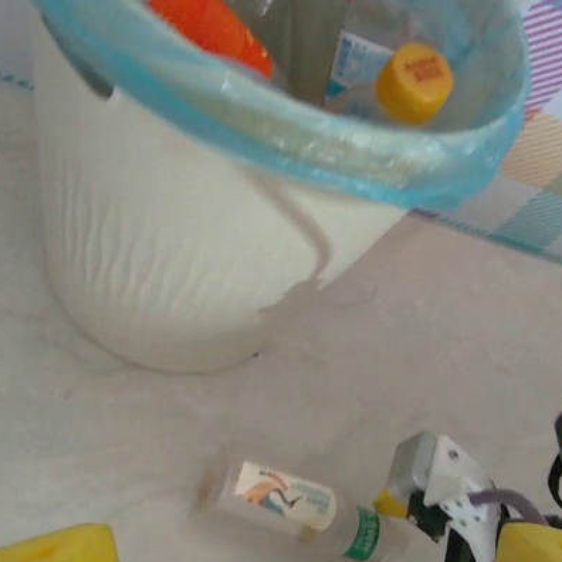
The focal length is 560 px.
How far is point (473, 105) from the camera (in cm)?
30.4
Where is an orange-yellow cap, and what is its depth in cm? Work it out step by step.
Pixel: (413, 85)
Edge pixels: (392, 117), (437, 52)
Apparent span = sqrt((437 - 392)**2 + (117 - 52)**2) = 79 px
Physical span ~ 3.4 cm
Distance from the camera = focal length * physical span / apparent span = 560 * 3.4 / 79 = 24.1 cm
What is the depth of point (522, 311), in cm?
68.5
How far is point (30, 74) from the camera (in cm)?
53.2
